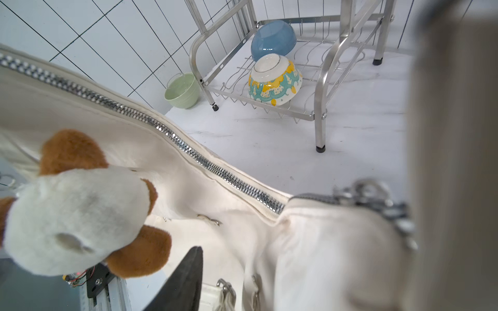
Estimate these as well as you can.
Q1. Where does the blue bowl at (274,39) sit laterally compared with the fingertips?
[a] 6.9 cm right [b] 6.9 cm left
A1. a

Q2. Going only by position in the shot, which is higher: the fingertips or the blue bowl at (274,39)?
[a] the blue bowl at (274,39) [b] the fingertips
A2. a

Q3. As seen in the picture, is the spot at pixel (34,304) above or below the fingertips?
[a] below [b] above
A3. a

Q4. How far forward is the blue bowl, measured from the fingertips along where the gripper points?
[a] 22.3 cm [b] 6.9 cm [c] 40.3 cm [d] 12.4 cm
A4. c

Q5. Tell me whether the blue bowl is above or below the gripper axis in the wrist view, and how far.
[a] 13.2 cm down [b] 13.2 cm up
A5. b

